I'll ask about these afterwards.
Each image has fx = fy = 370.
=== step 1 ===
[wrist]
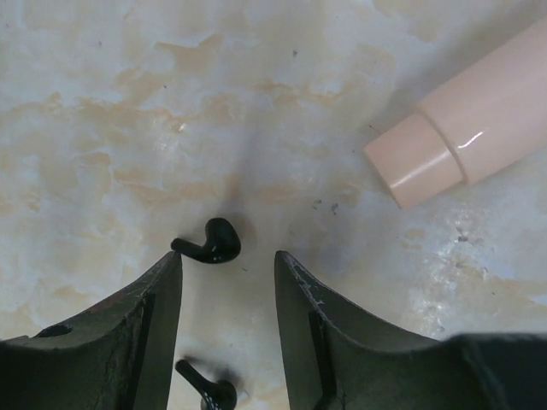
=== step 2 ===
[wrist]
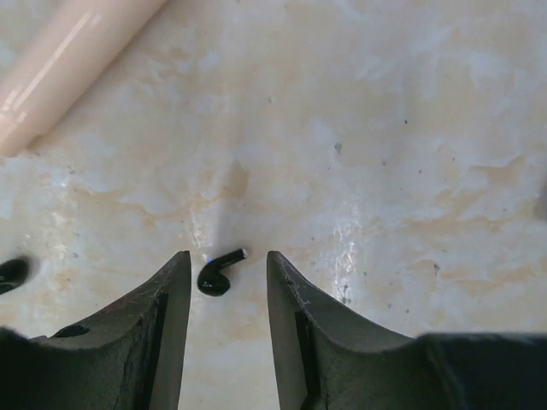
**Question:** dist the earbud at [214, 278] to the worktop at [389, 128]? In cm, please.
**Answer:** 12.3 centimeters.

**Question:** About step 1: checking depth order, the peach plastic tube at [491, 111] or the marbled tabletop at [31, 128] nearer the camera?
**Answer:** The peach plastic tube.

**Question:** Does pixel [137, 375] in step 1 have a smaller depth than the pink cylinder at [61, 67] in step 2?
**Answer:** Yes.

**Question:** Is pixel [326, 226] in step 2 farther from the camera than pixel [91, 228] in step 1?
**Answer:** Yes.

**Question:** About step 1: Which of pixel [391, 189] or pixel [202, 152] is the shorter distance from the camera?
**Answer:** Pixel [391, 189].

